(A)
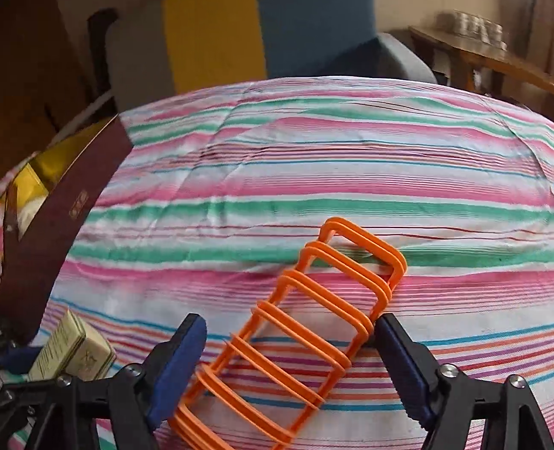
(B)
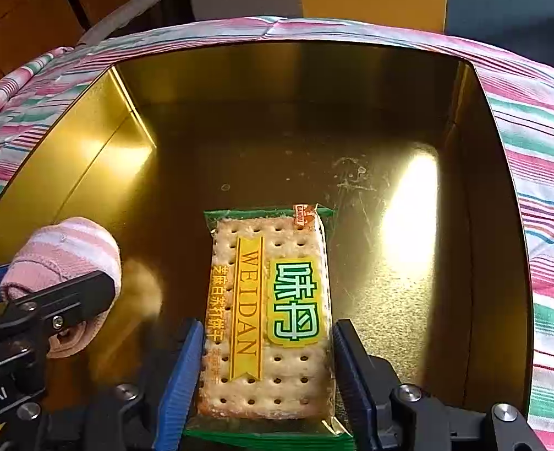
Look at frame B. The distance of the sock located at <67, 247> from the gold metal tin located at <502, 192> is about 19.7 cm.
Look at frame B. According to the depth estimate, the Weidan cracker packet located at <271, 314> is 12.0 cm from the camera.
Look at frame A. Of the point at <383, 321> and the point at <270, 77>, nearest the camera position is the point at <383, 321>.
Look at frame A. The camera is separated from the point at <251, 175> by 21.6 cm.
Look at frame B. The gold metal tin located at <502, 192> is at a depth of 11.6 cm.
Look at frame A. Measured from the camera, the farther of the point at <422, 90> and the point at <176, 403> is the point at <422, 90>.
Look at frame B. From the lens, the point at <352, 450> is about 9.9 cm away.
